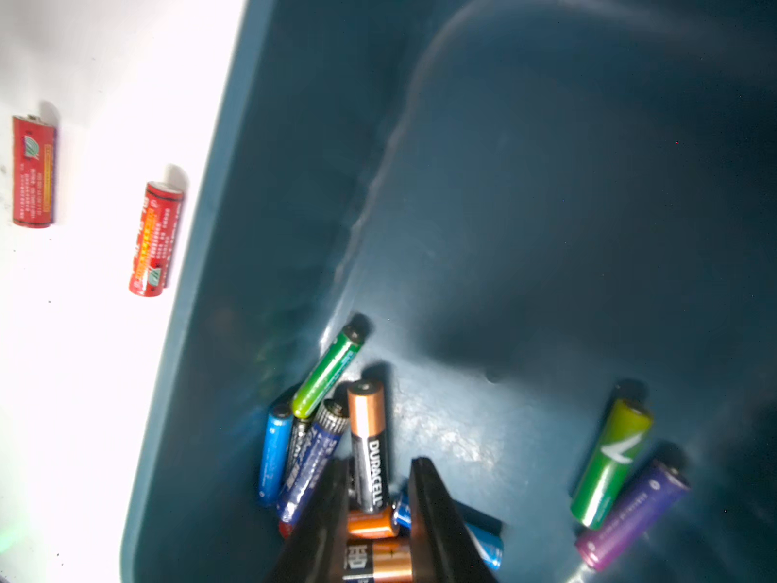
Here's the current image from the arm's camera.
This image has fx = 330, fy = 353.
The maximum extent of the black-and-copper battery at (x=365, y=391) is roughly 51 mm.
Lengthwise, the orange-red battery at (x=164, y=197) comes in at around 50 mm.
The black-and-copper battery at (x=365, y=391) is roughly 14 mm across.
